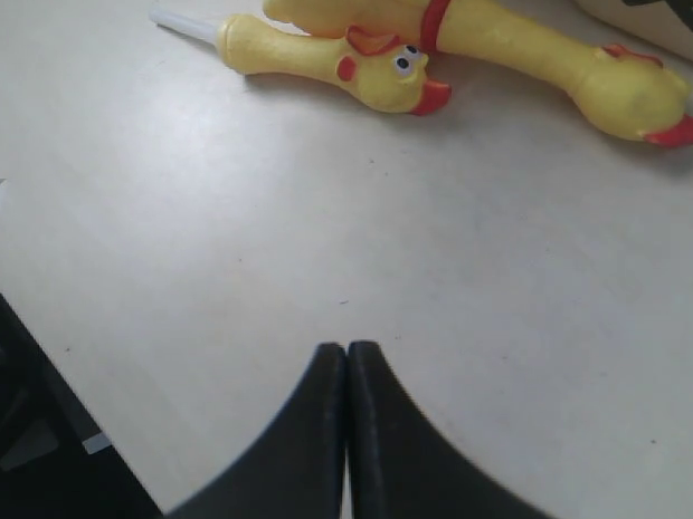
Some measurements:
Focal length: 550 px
Please tell me the depth of the surface at column 298, row 500 as seen from the camera. Measure in mm. 64 millimeters from the camera.
whats closer to the camera the surface at column 433, row 490 or the surface at column 531, row 132 The surface at column 433, row 490, by the look of it.
Depth-wise, the small chicken at column 372, row 64 or the surface at column 111, row 73: which comes first? That's the small chicken at column 372, row 64.
Estimate how far from the lens the surface at column 100, row 115 is. Measure in mm. The camera is 434 millimeters from the surface at column 100, row 115.
Tell me the distance from the camera to the surface at column 286, row 212. Measure in mm. Approximately 370 millimeters.
